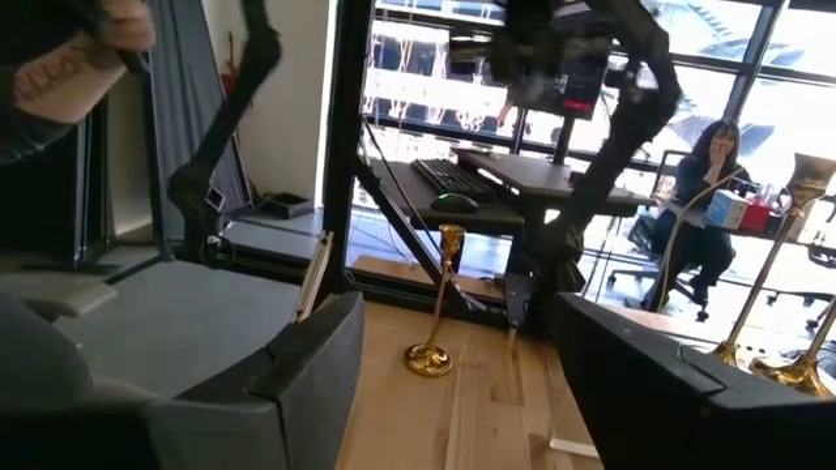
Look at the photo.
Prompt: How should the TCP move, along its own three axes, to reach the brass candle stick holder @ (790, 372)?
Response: Right by 30.5 centimeters, down by 18.2 centimeters, forward by 20.2 centimeters.

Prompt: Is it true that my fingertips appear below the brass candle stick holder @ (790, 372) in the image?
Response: No.

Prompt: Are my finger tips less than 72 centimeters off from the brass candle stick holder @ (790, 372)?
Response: Yes.

